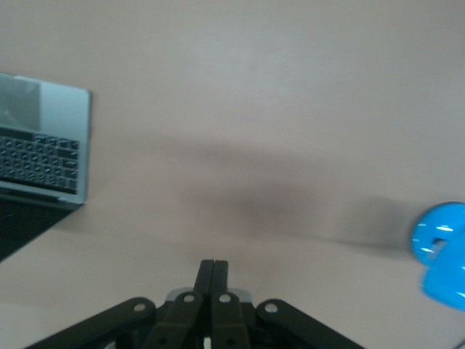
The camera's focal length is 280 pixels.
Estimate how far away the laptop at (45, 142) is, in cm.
46.4
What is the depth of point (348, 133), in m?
0.490
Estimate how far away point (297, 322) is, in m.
0.100
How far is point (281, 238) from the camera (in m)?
0.545
